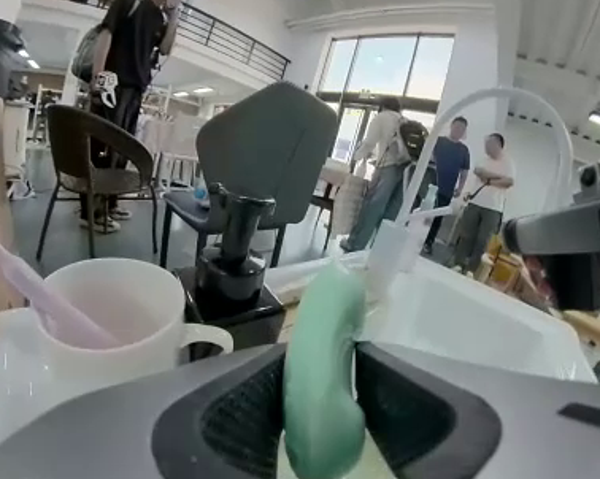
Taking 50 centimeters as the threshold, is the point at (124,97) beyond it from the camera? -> Yes
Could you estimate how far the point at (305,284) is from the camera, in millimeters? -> 266 millimeters
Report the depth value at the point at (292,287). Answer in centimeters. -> 25.2 centimeters
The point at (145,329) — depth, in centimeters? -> 11.4 centimeters
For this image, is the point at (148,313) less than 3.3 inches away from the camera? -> No
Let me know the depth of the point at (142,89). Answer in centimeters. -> 114.7 centimeters
